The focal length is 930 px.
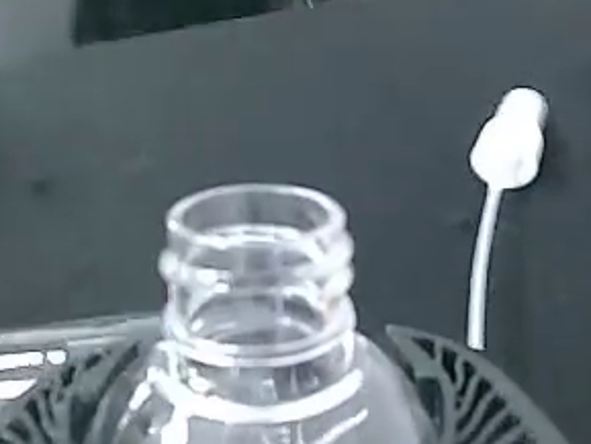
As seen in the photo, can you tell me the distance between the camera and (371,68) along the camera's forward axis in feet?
1.179

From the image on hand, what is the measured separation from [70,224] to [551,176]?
0.166m

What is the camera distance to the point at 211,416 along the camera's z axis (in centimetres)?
12.6

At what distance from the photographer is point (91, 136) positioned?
0.360 meters

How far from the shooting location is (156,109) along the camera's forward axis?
1.198 feet

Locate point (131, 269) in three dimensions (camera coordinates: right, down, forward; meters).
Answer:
(-0.054, 0.016, 0.309)

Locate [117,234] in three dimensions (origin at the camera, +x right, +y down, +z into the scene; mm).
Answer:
(-61, 4, 321)

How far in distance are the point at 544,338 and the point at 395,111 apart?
0.368 ft

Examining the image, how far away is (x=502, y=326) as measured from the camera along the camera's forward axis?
26.7 cm

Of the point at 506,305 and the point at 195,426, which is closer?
the point at 195,426

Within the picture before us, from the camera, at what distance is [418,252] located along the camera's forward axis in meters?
0.292

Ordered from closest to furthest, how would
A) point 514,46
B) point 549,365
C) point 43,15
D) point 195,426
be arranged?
point 195,426, point 549,365, point 514,46, point 43,15

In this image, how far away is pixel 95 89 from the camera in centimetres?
38.0

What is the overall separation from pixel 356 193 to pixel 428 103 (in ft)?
0.167

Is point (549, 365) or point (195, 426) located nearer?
point (195, 426)

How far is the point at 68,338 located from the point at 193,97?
135 mm

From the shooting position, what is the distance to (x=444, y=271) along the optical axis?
0.285 m

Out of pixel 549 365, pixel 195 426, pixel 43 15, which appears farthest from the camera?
pixel 43 15

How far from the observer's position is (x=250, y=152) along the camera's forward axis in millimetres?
338

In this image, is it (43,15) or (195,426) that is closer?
(195,426)

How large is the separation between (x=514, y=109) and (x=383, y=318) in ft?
0.309

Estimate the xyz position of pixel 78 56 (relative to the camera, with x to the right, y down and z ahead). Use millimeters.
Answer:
(-93, -71, 398)
